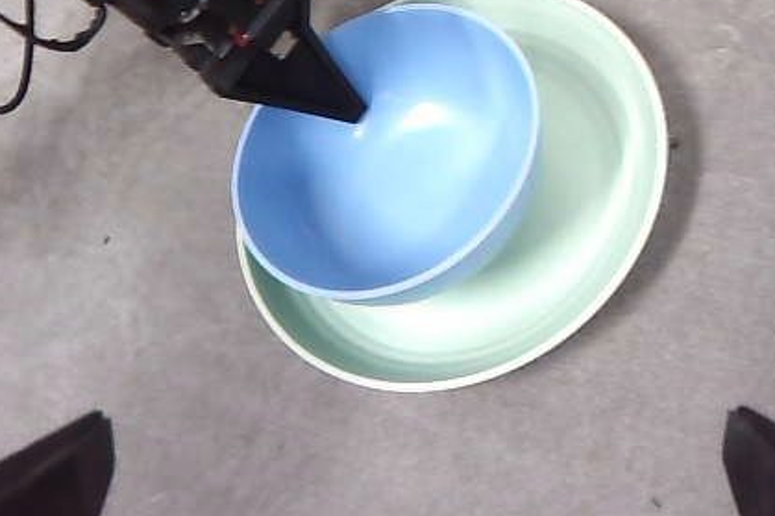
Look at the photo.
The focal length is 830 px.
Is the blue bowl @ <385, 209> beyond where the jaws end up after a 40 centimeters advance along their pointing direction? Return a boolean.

false

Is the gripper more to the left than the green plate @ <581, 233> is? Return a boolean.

true

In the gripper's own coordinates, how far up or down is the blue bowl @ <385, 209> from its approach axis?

The gripper's vertical error to the blue bowl @ <385, 209>, expressed in its own frame, is 56 millimeters down.

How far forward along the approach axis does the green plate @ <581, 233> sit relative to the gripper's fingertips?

Estimated 226 millimeters.

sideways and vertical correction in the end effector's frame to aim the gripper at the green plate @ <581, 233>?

You'd move 69 millimeters to the right and 55 millimeters down.

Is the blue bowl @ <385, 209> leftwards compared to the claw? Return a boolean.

true

